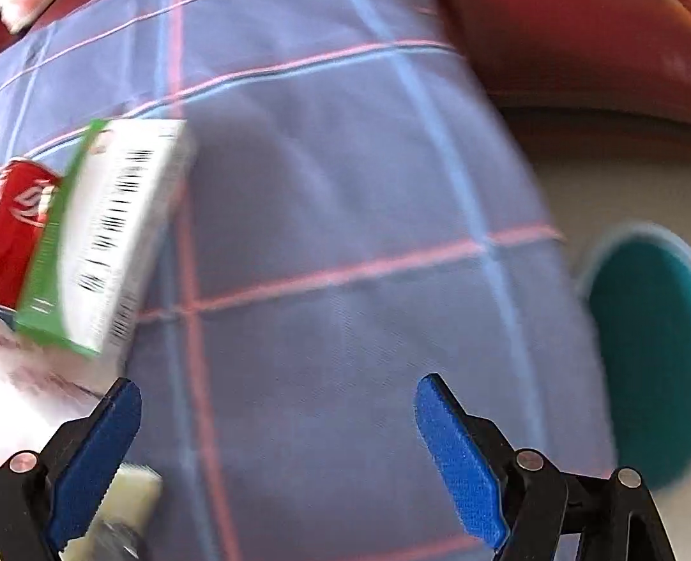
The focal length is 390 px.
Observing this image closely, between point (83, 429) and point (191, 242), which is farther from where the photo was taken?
point (191, 242)

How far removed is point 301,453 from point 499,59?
460 mm

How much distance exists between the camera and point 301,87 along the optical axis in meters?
0.239

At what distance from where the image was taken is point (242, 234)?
208mm

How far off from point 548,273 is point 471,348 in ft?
0.207

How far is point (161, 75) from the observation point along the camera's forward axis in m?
0.253

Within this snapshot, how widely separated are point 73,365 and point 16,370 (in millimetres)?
32

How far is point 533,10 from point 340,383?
51.9 cm

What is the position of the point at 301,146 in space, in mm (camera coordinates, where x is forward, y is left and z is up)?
(224, 25, 80)

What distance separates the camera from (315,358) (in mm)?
187

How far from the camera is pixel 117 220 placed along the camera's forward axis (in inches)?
7.03

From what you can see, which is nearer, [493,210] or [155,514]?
[155,514]

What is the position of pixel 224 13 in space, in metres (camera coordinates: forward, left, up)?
(0.275, 0.096, 0.237)

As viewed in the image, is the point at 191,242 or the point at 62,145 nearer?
the point at 191,242

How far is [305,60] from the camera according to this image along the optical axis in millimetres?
248

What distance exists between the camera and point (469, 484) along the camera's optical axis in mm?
77

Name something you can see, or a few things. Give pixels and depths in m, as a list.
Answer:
- green-and-white box (109, 237): 0.176 m

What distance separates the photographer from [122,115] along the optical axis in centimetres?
24.2
